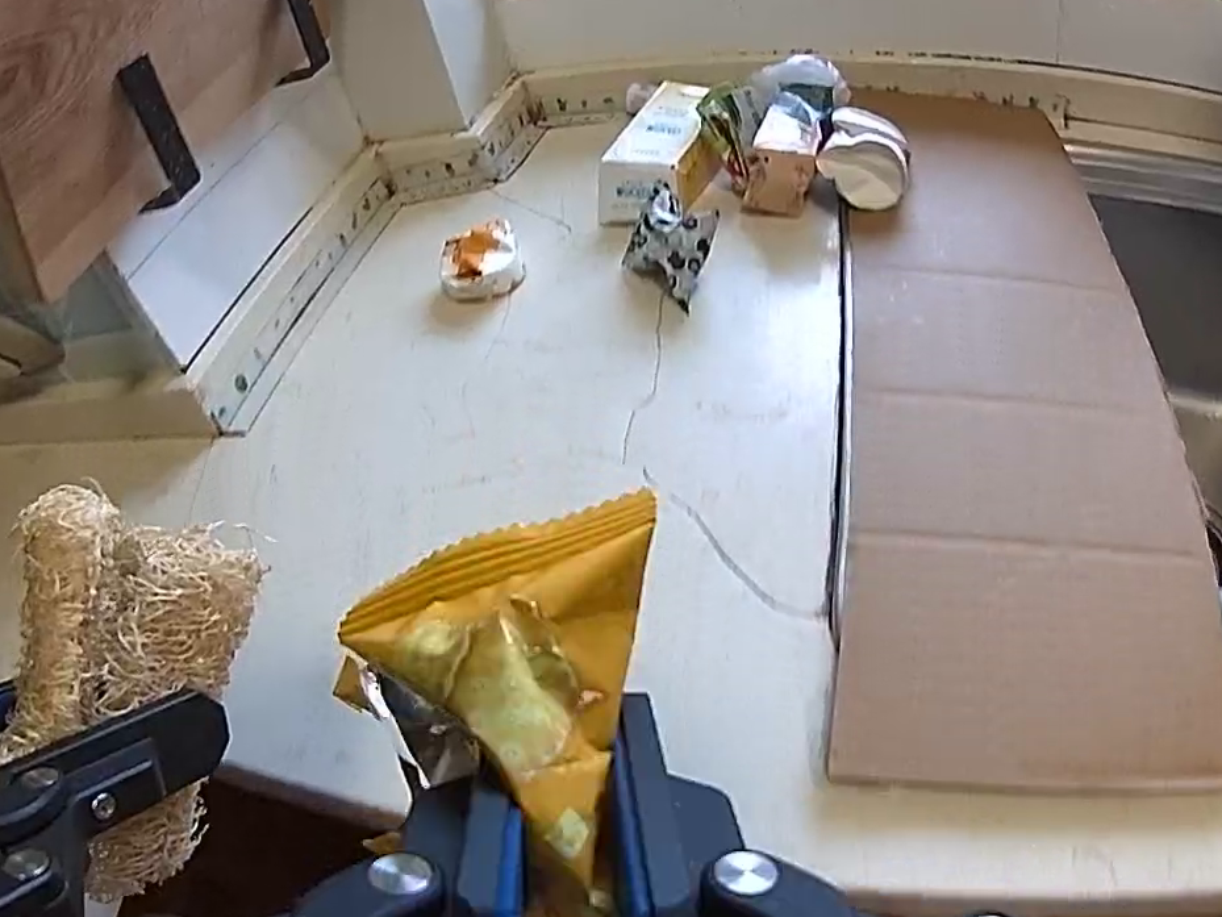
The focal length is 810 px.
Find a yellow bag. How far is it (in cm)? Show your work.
Location: (514, 625)
Endpoints: (345, 646), (620, 693)
Size in the image = sqrt((620 - 345)^2 + (693 - 646)^2) = 279 px
Physical size ≈ 3.8 cm
Distance from the camera = focal length * physical size / size in the image = 810 * 3.8 / 279 = 11.0 cm
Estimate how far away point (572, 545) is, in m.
0.111
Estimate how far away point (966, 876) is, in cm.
21.9
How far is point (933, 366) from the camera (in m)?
0.348
